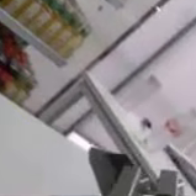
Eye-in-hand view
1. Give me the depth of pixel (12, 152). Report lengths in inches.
23.2 inches, roughly.
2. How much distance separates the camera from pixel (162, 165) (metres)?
Close to 1.536 metres.
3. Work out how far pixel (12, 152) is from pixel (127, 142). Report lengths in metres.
0.877 metres
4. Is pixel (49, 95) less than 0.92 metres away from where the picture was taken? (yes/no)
no
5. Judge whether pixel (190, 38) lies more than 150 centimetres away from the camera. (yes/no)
yes
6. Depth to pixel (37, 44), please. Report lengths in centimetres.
The depth is 165.9 centimetres.
